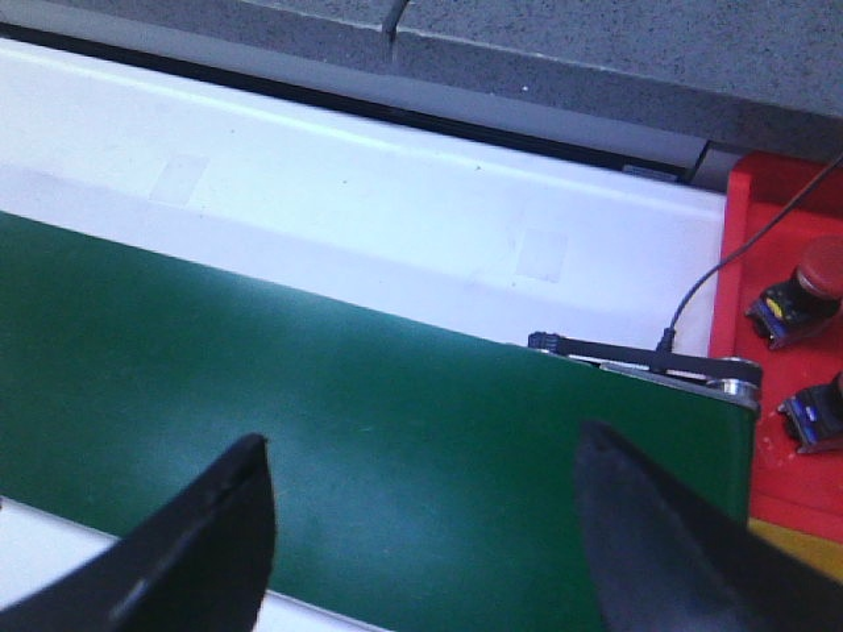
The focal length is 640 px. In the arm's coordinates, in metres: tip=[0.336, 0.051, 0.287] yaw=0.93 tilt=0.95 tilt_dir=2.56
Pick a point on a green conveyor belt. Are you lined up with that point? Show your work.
Green conveyor belt: at (423, 440)
Where the gripper would land if lowered vertically: (471, 625)
Offset right in the picture: about -0.018 m
Offset up in the picture: about 0.081 m
Picture right, in the arm's axes = (cos(yaw), sin(yaw)) = (cos(0.93), sin(0.93)) = (0.598, 0.802)
Picture up, in the arm's axes = (-sin(yaw), cos(yaw)) = (-0.802, 0.598)
Move = offset right * picture right + offset up * picture up = -0.018 * (0.598, 0.802) + 0.081 * (-0.802, 0.598) = (-0.076, 0.034) m
Target = tip + move = (0.336, 0.051) + (-0.076, 0.034) = (0.260, 0.085) m
Distance to move = sqrt((-0.076)^2 + 0.034^2) = 0.083 m
Lined up (within 0.02 m)? 0.083 >= 0.02, so no
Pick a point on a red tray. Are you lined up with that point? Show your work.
Red tray: at (797, 490)
Where the gripper would land if lowered vertically: (471, 625)
Offset right in the picture: about 0.182 m
Offset up in the picture: about 0.070 m
Picture right, in the arm's axes = (cos(yaw), sin(yaw)) = (cos(0.93), sin(0.93)) = (0.598, 0.802)
Picture up, in the arm's axes = (-sin(yaw), cos(yaw)) = (-0.802, 0.598)
Move = offset right * picture right + offset up * picture up = 0.182 * (0.598, 0.802) + 0.070 * (-0.802, 0.598) = (0.053, 0.188) m
Target = tip + move = (0.336, 0.051) + (0.053, 0.188) = (0.389, 0.239) m
Distance to move = sqrt(0.053^2 + 0.188^2) = 0.195 m
Lined up (within 0.02 m)? 0.195 >= 0.02, so no
